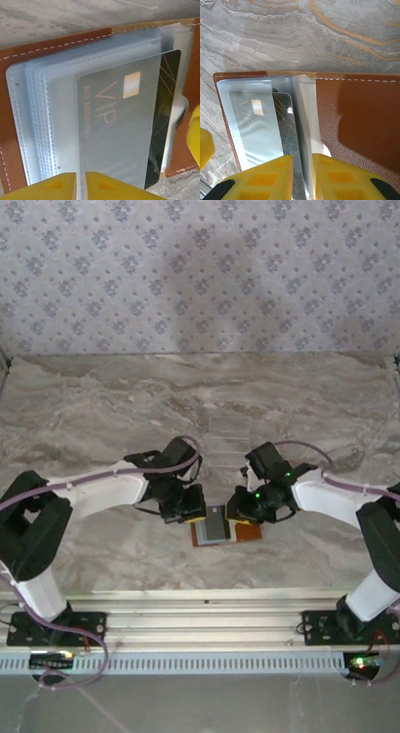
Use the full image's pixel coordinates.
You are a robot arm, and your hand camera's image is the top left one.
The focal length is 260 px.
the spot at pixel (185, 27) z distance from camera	0.122 metres
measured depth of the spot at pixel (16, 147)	0.105 metres
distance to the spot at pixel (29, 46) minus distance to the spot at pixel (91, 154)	-0.023 metres
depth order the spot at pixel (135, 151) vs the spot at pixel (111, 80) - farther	the spot at pixel (135, 151)
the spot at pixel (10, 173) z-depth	0.109 metres
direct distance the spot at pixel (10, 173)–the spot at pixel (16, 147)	0.014 metres
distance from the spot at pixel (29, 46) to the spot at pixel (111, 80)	0.034 metres
